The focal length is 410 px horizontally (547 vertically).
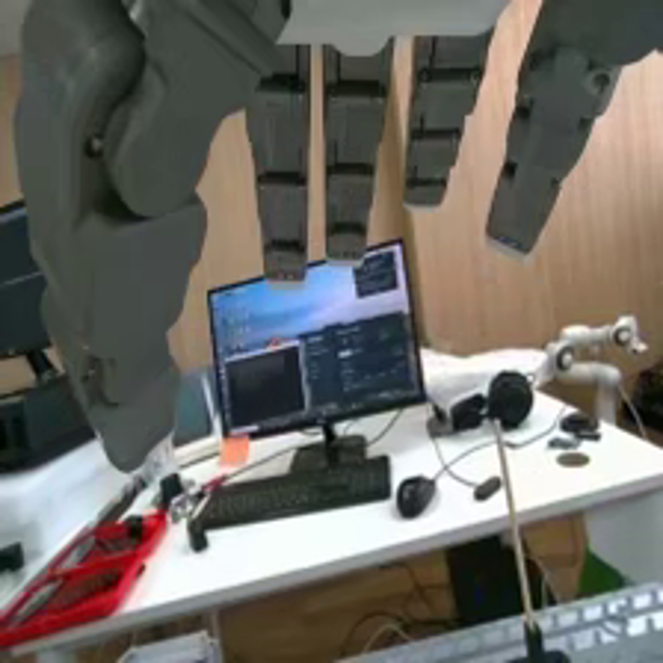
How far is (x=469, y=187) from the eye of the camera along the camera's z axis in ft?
8.523

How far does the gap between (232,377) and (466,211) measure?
1985 mm

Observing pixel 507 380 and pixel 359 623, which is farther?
pixel 359 623

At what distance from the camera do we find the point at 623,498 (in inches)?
27.99

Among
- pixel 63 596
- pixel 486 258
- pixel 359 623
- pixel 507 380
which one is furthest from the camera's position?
pixel 486 258

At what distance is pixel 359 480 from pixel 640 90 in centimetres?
300.2

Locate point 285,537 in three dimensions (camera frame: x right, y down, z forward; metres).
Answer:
(-0.098, 0.304, 0.789)

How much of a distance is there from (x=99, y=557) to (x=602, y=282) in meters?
3.010

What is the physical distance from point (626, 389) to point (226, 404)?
9.337 feet

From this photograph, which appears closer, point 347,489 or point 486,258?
point 347,489

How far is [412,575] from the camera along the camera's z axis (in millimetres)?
1785

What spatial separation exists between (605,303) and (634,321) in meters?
0.260

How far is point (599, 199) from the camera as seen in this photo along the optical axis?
2687 millimetres

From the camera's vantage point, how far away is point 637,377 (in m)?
2.760

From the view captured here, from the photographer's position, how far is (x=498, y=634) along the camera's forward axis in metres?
0.397

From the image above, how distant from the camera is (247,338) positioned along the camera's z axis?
110.1 centimetres

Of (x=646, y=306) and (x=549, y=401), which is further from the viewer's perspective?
(x=646, y=306)

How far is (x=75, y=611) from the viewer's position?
671mm

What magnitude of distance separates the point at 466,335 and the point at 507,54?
1401 mm

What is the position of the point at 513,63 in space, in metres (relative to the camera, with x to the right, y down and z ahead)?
(1.151, -1.303, 2.607)

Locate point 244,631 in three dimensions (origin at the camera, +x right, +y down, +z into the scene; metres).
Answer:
(-0.406, 1.006, 1.782)

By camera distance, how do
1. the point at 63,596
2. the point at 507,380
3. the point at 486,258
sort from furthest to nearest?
the point at 486,258 → the point at 507,380 → the point at 63,596

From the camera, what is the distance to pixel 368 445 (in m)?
1.102
